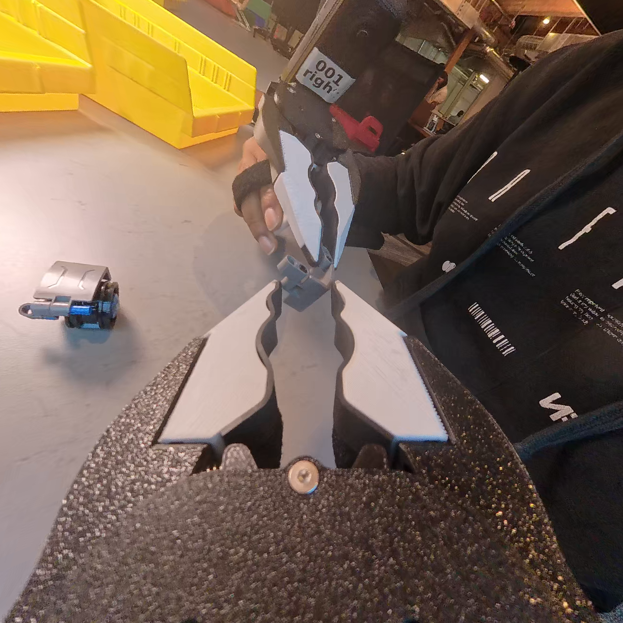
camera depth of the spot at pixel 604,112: 208 mm
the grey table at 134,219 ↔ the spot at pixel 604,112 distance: 405 mm
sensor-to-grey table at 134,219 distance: 243 mm
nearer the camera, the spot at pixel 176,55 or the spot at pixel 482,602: the spot at pixel 482,602
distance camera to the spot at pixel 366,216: 417 mm
